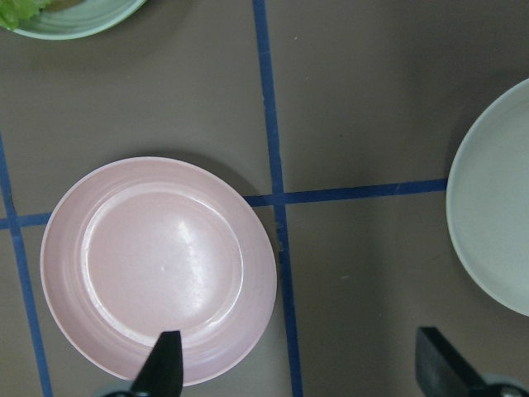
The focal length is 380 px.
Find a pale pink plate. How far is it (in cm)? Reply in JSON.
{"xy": [154, 248], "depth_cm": 34.1}
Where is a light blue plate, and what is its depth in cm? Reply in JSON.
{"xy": [91, 16], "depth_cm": 30.7}
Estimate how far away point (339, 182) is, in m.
0.326
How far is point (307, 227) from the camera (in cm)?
33.3
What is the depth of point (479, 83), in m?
0.308
